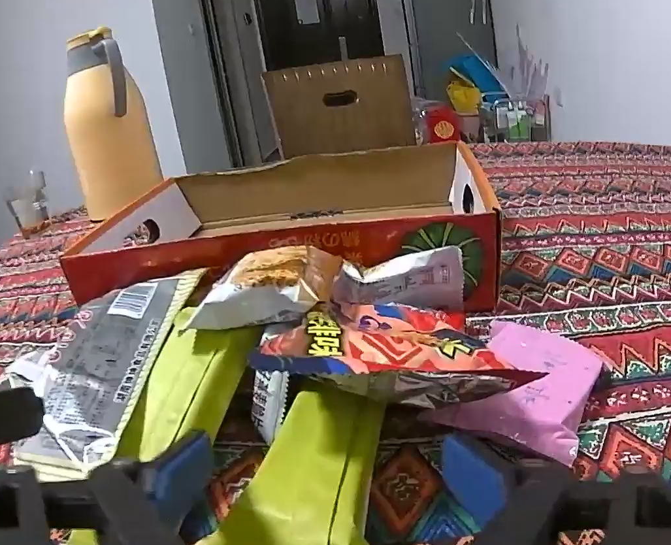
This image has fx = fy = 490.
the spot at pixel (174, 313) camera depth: 10 in
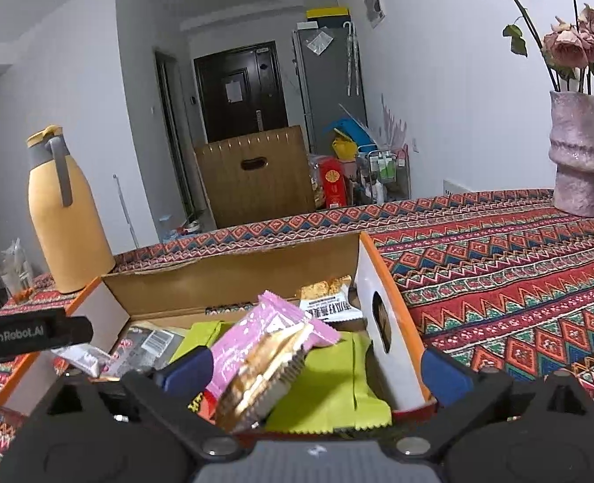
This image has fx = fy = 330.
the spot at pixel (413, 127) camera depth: 68 in
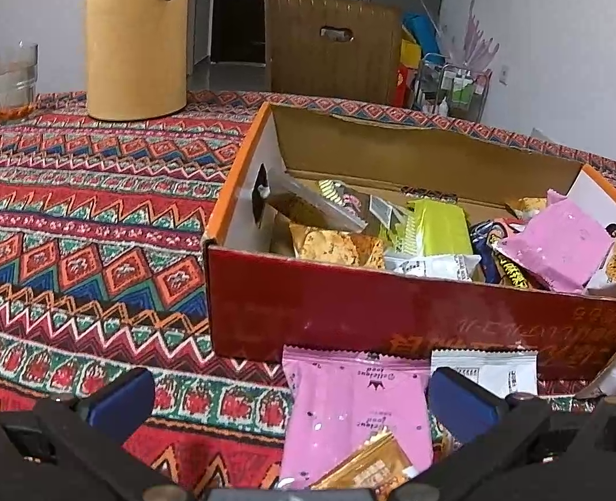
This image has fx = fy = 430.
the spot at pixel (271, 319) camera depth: 8 in
